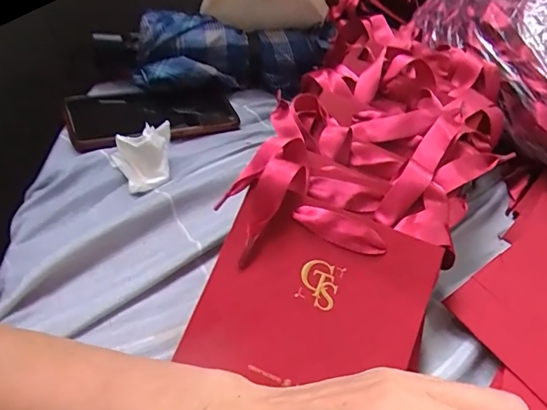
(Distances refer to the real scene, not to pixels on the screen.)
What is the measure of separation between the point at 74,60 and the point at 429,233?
36.2cm

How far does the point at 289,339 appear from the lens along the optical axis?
11.65 inches

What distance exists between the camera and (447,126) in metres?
0.36

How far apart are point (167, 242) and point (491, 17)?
406 mm

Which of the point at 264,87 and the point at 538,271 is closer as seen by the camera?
the point at 538,271

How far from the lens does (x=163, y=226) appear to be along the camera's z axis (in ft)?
1.18

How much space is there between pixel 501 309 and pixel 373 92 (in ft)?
0.69

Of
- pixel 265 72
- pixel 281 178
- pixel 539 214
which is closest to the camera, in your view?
pixel 281 178

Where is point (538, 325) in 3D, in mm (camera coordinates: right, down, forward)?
(199, 90, 327)

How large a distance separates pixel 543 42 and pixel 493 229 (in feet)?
0.60

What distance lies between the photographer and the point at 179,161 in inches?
16.59

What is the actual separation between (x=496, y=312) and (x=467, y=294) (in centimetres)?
2.3

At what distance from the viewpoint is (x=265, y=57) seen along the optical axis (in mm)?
512

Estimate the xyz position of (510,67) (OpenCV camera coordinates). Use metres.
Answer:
(0.238, -0.138, 0.435)

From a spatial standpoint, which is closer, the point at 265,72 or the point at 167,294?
the point at 167,294

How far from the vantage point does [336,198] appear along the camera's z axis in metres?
0.32

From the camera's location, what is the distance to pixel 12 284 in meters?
0.29

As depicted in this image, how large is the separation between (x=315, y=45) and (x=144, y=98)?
0.21m

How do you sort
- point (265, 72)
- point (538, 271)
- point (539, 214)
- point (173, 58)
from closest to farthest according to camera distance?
point (538, 271)
point (539, 214)
point (173, 58)
point (265, 72)

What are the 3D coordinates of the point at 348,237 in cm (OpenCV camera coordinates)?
(5.1, 2.2, 29.7)

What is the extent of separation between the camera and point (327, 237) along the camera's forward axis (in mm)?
300

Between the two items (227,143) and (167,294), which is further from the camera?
(227,143)

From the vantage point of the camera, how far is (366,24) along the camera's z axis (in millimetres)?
456
